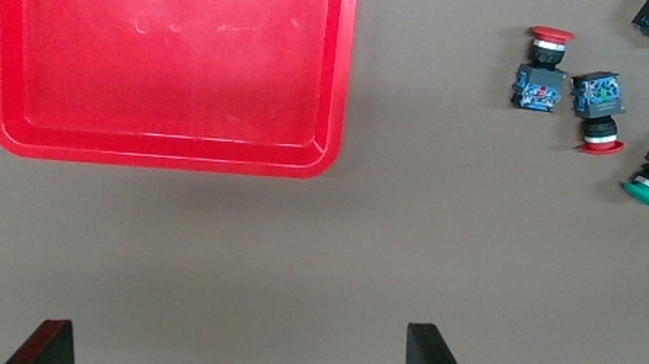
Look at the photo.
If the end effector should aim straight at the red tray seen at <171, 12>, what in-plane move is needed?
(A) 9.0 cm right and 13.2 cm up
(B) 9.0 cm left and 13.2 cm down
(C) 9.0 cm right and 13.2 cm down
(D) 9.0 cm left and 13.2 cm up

(D) 9.0 cm left and 13.2 cm up

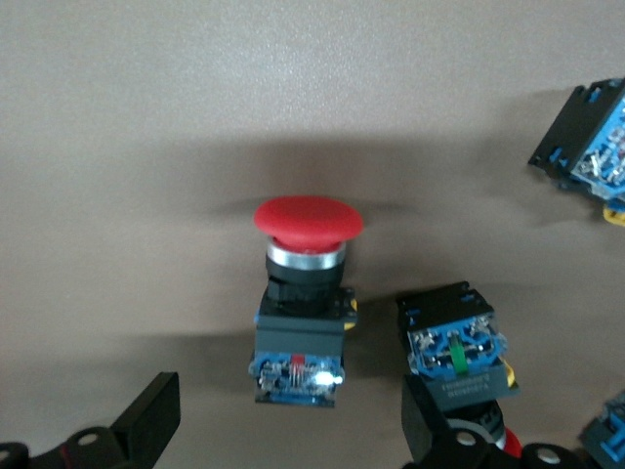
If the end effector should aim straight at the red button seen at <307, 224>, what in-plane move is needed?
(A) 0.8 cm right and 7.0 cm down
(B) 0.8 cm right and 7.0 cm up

(B) 0.8 cm right and 7.0 cm up

